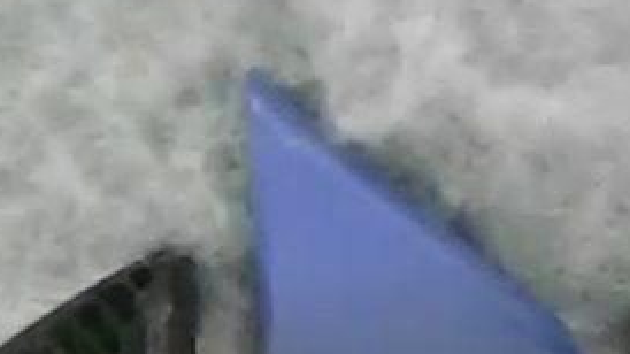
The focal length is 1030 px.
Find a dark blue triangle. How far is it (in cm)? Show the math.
Position in the image: (392, 336)
Edge pixels: (259, 330), (548, 307)
Size in the image = √((548 - 259)² + (330 - 307)²) = 290 px
Real size ≈ 3.0 cm
Depth = focal length · real size / size in the image = 1030 · 3.0 / 290 = 10.7 cm
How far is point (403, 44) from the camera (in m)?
0.101
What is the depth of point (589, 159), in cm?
10.7
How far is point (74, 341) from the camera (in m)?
0.105
